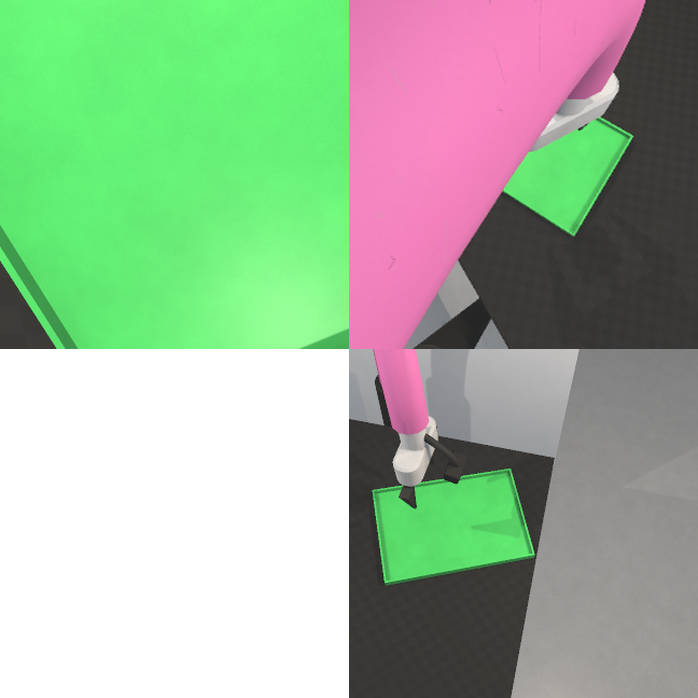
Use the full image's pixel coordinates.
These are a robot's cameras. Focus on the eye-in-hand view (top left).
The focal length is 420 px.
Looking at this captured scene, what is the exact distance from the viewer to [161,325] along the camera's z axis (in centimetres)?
22.2

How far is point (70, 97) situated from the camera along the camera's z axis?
0.19 metres

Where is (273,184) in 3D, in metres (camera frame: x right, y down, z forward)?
(0.047, 0.005, 0.205)

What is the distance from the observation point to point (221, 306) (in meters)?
0.22

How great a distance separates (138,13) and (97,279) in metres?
0.13

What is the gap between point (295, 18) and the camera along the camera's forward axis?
7.40 inches

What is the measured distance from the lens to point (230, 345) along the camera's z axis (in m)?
0.23

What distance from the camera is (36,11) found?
0.18 meters

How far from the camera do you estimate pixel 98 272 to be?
0.21 m

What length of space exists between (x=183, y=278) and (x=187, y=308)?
1.8cm

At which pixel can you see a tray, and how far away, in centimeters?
(178, 126), 19.8 centimeters

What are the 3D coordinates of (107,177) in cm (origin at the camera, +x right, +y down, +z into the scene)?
(-3.3, 0.2, 20.3)

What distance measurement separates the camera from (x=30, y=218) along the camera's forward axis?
0.21m
